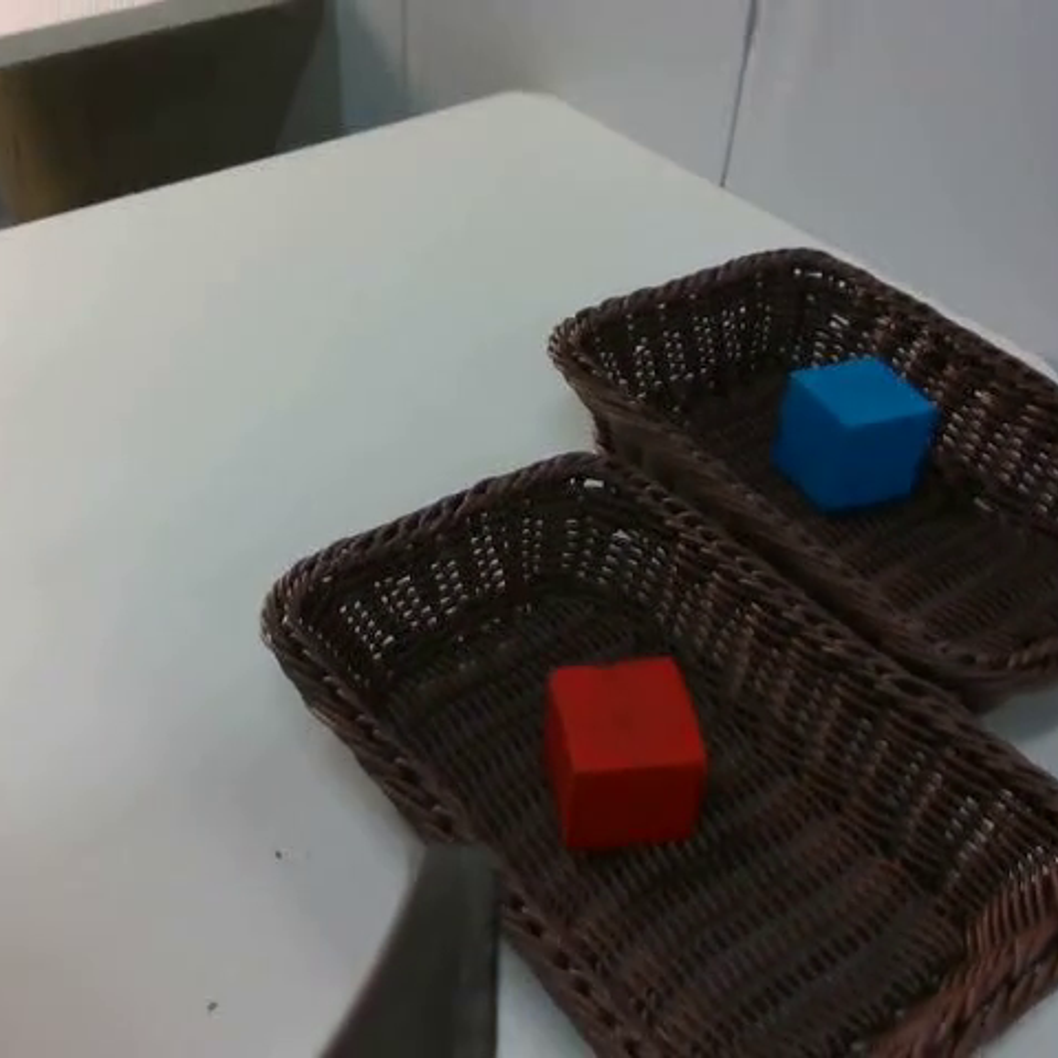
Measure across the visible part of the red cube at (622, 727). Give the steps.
Real size: about 6.6 cm
Edge pixels: (616, 664), (635, 842)
Size in pixels = sqrt((635 - 616)^2 + (842 - 664)^2) = 179 px
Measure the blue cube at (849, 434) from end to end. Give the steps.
Real size: about 7.4 cm
Edge pixels: (774, 449), (935, 419)
Size in pixels = sqrt((935 - 774)^2 + (449 - 419)^2) = 164 px
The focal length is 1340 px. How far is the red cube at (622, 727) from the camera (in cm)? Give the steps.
Distance = focal length * real size / size in pixels = 1340 * 6.6 / 179 = 49.4 cm
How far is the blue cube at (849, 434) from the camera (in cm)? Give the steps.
Distance = focal length * real size / size in pixels = 1340 * 7.4 / 164 = 60.5 cm
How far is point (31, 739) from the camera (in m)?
0.557
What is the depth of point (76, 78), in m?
1.359
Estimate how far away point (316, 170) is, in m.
0.956
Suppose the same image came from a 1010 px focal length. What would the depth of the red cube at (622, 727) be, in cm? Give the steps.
Distance = focal length * real size / size in pixels = 1010 * 6.6 / 179 = 37.2 cm
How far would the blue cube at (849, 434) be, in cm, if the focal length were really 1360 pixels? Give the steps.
Distance = focal length * real size / size in pixels = 1360 * 7.4 / 164 = 61.4 cm
